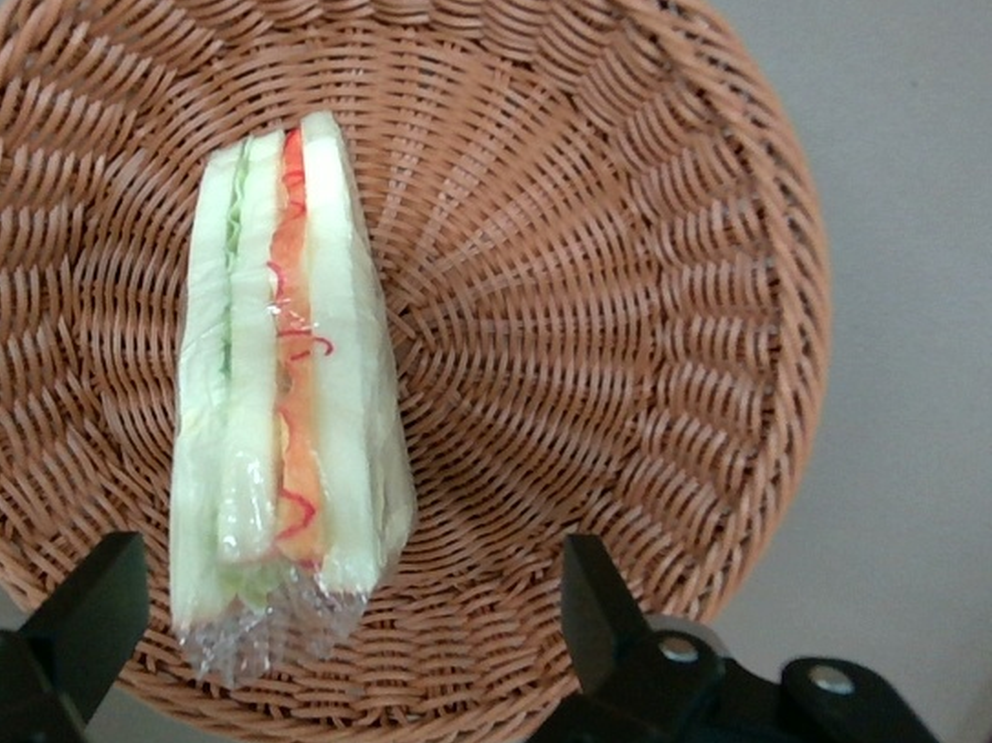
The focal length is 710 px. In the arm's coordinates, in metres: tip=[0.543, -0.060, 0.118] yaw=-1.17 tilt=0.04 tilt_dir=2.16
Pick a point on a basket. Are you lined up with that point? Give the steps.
Basket: pixel (645, 236)
Going straight down, the gripper lands at: (359, 544)
Offset right in the image ≈ 0.092 m
Offset up in the image ≈ 0.063 m
Image right, in the arm's axes = (cos(yaw), sin(yaw)) = (cos(-1.17), sin(-1.17)) = (0.390, -0.921)
Image up, in the arm's axes = (-sin(yaw), cos(yaw)) = (0.921, 0.390)
Move = offset right × image right + offset up × image up = 0.092 × (0.390, -0.921) + 0.063 × (0.921, 0.390) = (0.094, -0.060) m
Target = tip + move = (0.543, -0.060) + (0.094, -0.060) = (0.637, -0.120) m
Length of the move = √(0.094² + (-0.060)²) = 0.112 m
Lined up (within 0.02 m)? 0.112 ≥ 0.02, so no
